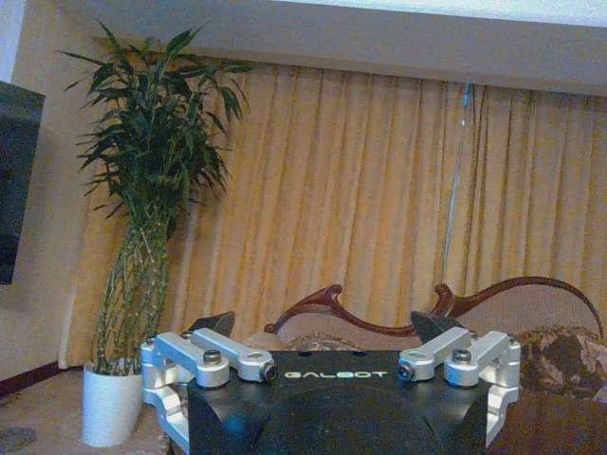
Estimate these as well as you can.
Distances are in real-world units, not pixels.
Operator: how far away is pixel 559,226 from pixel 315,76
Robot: Roughly 193 cm in a straight line.
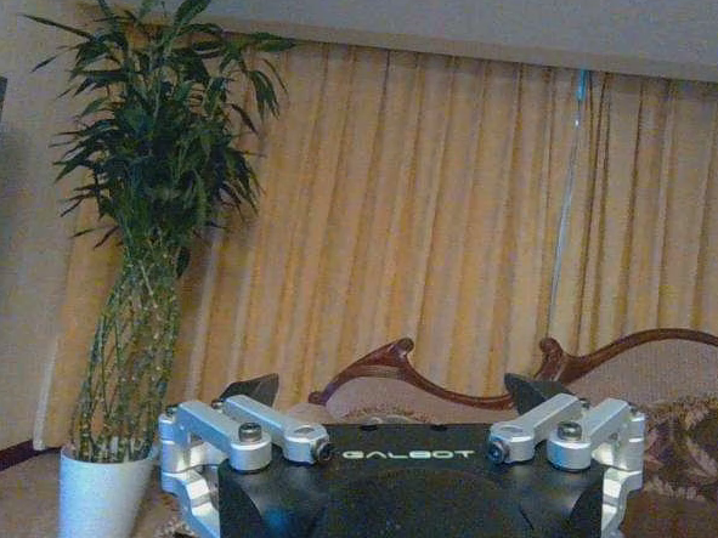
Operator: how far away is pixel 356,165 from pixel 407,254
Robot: Roughly 53 cm in a straight line.
